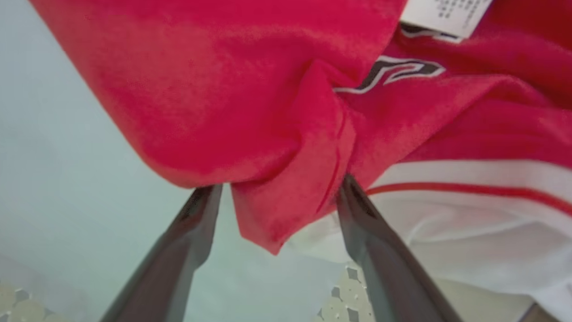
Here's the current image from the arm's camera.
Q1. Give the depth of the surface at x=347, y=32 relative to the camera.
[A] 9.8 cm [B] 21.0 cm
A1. [A]

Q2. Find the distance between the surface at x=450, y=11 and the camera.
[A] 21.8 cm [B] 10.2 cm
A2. [B]

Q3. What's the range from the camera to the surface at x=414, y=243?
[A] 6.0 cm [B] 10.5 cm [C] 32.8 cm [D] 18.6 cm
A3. [B]

